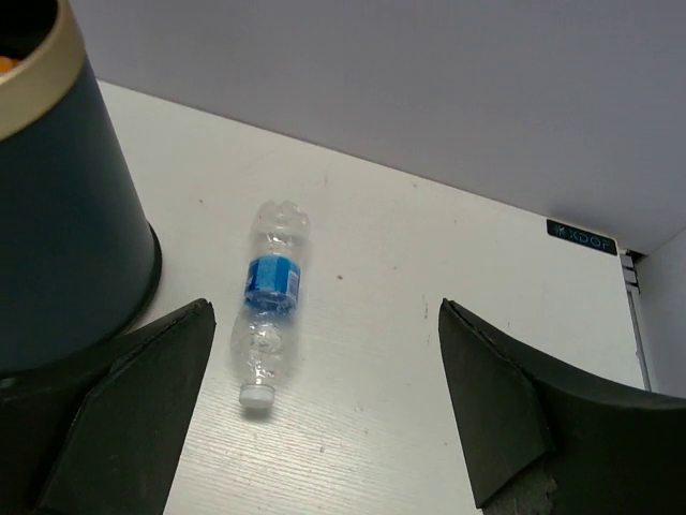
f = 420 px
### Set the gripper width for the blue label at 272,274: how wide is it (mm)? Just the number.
52

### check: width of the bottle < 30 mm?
No

